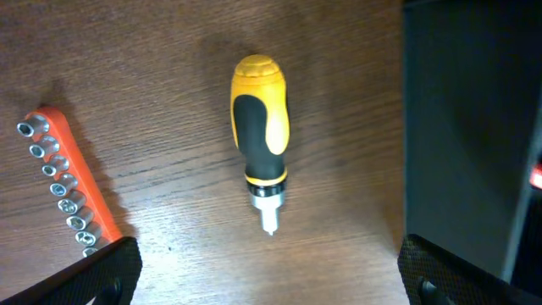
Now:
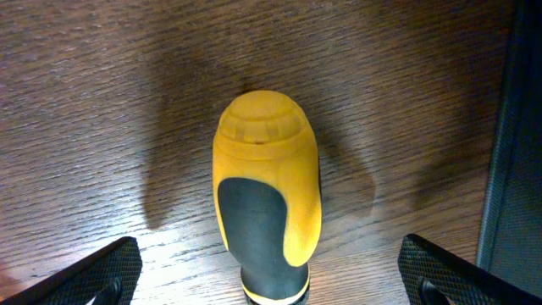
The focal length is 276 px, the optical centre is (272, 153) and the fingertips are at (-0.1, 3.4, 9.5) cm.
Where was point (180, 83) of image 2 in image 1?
[215, 53]
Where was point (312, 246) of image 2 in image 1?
[283, 142]
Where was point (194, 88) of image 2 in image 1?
[222, 56]
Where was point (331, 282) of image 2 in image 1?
[305, 193]
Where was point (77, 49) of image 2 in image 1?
[162, 33]
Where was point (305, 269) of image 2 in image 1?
[281, 159]
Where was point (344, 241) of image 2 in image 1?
[312, 161]
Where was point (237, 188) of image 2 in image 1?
[243, 100]
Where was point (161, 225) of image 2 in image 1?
[198, 143]
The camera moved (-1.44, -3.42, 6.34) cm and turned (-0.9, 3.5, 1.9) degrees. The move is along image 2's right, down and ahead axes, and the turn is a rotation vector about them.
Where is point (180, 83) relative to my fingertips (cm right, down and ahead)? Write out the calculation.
Match in image 1: (215, 53)
Lens distortion: small
Corrected for the turn = (215, 53) rotated by (0.9, -3.5, -1.9) degrees = (193, 49)
Disparity in y = 49 - 83 = -34 px
Pixels from centre = 49 - 153 = -104 px
Depth = (focal length * move down - pixels from centre * move ahead) / disparity = (276 * (-3.42) - (-104) * 6.34) / (-34) = (-943.92 - (-659.36)) / (-34) = -284.56 / (-34) = 8.4 cm
Right of the camera = (x - centre x) * depth / focal length = (180 - 272) * 8.4 / 276 = -2.8 cm
Down from the camera = (y - centre y) * depth / focal length = (83 - 153) * 8.4 / 276 = -2.1 cm
From the fingertips = (right, down, depth) - fingertips = (-2.8, -2.1, 8.4) - (-0.1, 3.4, 9.5) = (-2.7, -5.5, -1.1) cm
Between the fingers? no
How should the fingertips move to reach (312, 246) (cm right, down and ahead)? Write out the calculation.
Match in image 1: (283, 142)
Lens distortion: small
Corrected for the turn = (283, 142) rotated by (0.9, -3.5, -1.9) degrees = (266, 138)
Disparity in y = 138 - 246 = -108 px
Pixels from centre = 138 - 153 = -15 px
Depth = (focal length * move down - pixels from centre * move ahead) / disparity = (276 * (-3.42) - (-15) * 6.34) / (-108) = (-943.92 - (-95.1)) / (-108) = -848.82 / (-108) = 7.9 cm
Right of the camera = (x - centre x) * depth / focal length = (312 - 272) * 7.9 / 276 = 1.1 cm
Down from the camera = (y - centre y) * depth / focal length = (246 - 153) * 7.9 / 276 = 2.7 cm
From the fingertips = (right, down, depth) - fingertips = (1.1, 2.7, 7.9) - (-0.1, 3.4, 9.5) = (1.2, -0.7, -1.6) cm
Between the fingers? maybe
